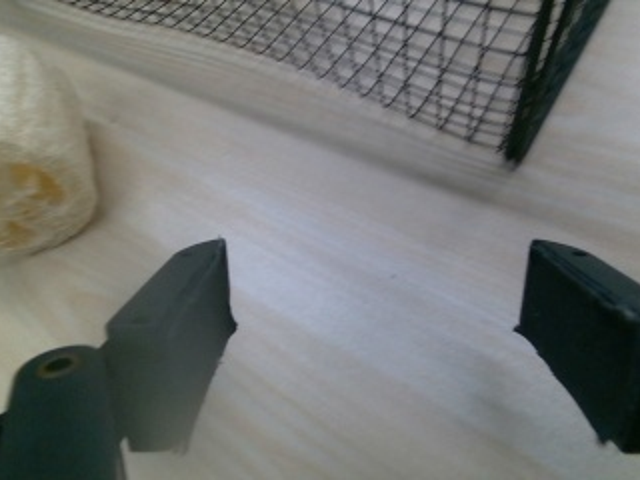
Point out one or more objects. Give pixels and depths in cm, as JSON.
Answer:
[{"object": "basket", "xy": [435, 61], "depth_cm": 20.0}]

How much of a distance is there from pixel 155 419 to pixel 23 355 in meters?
0.136

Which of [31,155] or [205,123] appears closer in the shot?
[31,155]

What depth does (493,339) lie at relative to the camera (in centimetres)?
13.7

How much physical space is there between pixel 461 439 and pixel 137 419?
9.5cm

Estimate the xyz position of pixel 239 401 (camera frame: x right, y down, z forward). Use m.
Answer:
(-0.027, 0.053, 0.145)

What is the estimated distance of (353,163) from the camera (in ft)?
0.597

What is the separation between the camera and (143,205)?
0.642 ft

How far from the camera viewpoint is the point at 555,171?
0.161 meters

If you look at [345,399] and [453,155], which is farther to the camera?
[453,155]

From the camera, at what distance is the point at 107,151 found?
0.218m

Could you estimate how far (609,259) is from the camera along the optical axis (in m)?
0.142

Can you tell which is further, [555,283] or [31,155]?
[31,155]

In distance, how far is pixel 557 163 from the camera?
0.162 metres

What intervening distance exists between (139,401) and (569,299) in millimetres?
79

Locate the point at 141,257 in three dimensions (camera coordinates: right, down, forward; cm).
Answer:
(-7.4, 0.7, 18.2)

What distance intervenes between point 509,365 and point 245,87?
17.3 cm

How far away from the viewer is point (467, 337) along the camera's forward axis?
0.139m
